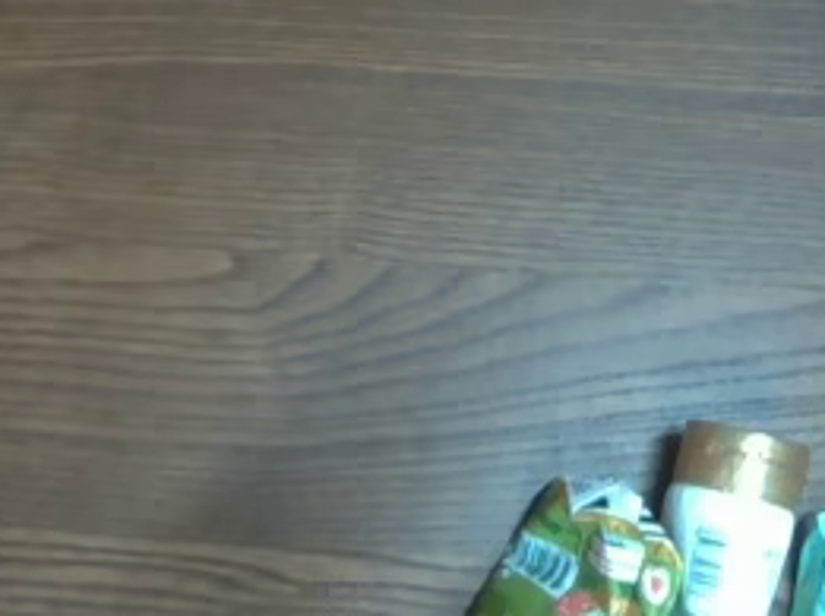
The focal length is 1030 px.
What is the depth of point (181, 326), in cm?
43.4
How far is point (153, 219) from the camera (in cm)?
44.3
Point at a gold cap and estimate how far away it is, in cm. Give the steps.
Pixel: (734, 459)
Opposite edges: (680, 447), (805, 478)
Span in the image = √((805 − 680)² + (478 − 447)²) = 129 px
Physical span ≈ 4.8 cm
Depth = focal length × physical span ÷ span in the image = 1030 × 4.8 ÷ 129 = 38.3 cm
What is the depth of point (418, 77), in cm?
45.9
